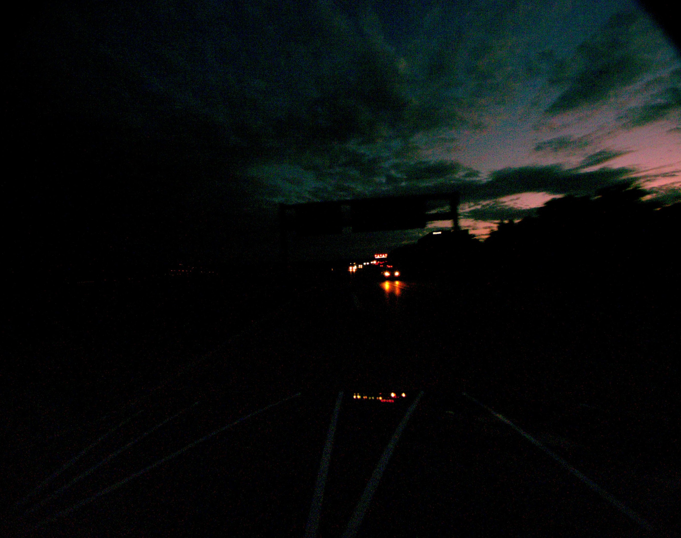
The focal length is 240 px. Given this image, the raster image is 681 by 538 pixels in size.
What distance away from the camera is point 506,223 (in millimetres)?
61178

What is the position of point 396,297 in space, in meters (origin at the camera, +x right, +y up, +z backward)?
(2.99, -1.42, -13.11)

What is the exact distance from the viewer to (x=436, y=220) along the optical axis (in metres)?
28.9

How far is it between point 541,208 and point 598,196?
9.06m

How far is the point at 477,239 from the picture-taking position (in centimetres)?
7506

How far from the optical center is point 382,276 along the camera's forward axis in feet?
109

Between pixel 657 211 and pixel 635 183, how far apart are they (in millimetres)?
6606

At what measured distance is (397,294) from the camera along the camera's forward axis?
14.8m

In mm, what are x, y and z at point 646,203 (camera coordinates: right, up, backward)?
(38649, 8648, -30364)

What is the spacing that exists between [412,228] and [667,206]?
3743 centimetres

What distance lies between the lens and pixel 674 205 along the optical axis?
1165 inches

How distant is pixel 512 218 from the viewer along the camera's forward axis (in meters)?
56.1

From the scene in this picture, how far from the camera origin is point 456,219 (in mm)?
28557

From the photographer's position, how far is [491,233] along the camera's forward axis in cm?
6181

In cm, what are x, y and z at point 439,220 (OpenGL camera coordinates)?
(1180, 618, -2888)
